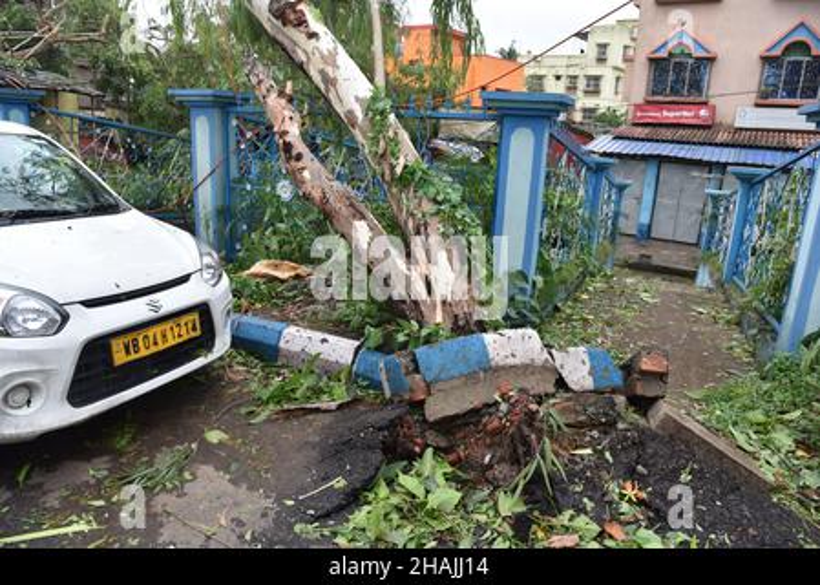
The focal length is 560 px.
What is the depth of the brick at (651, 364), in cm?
307.0
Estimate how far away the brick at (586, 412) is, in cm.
295.9
